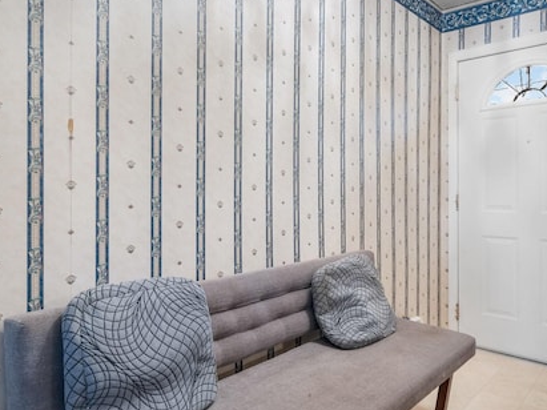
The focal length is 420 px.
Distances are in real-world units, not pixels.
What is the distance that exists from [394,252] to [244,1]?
1777 mm

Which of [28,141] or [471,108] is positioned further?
[471,108]

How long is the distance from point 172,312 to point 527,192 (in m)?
2.58

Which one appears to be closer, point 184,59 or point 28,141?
point 28,141

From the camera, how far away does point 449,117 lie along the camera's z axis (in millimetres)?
3199

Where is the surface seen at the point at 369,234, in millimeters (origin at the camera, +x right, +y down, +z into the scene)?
(584, 179, 2541)

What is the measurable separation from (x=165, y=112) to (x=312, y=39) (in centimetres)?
98

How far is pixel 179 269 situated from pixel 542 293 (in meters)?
2.52

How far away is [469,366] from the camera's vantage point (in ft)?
9.21

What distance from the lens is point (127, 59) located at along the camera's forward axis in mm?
1468

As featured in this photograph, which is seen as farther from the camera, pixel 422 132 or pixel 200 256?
pixel 422 132

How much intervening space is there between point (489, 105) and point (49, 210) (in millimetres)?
2911

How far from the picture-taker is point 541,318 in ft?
9.30

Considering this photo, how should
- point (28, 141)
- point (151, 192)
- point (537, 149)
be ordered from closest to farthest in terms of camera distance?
point (28, 141) → point (151, 192) → point (537, 149)

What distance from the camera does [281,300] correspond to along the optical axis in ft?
6.07

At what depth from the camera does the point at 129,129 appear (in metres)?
1.48

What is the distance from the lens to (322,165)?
7.34 feet

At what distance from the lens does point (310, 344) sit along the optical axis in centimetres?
190

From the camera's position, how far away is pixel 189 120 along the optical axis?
5.42ft

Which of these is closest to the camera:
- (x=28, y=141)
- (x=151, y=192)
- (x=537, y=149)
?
(x=28, y=141)

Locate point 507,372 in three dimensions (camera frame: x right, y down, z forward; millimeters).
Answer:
(1525, 1084, 2717)

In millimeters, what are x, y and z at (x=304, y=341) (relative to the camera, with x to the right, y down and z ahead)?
(153, 668, 2090)

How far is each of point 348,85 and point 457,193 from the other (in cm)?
141
